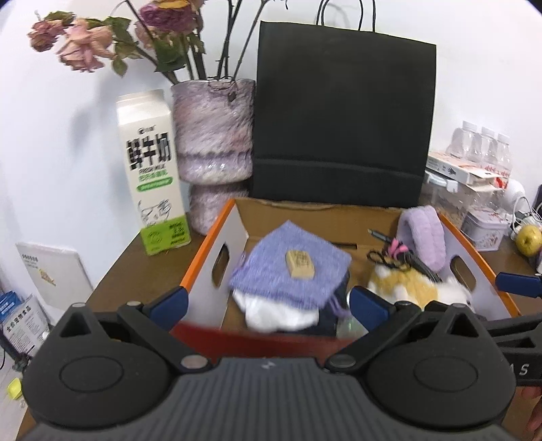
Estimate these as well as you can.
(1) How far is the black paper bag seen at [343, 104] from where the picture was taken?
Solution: About 30 cm.
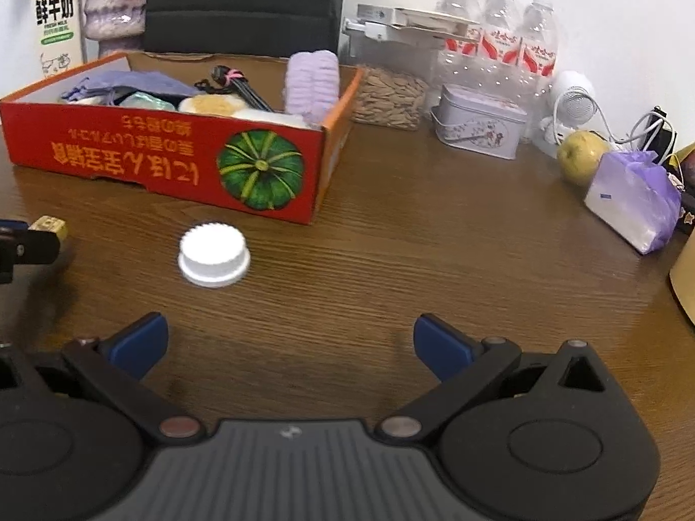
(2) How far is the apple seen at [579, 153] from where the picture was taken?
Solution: About 34 cm.
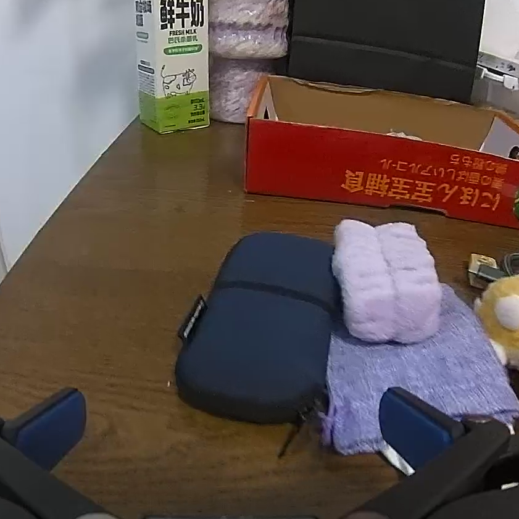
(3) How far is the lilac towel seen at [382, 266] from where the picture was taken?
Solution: About 24 cm.
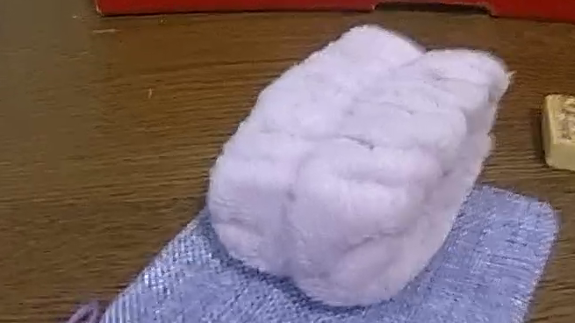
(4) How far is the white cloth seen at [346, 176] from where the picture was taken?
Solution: About 15 cm.
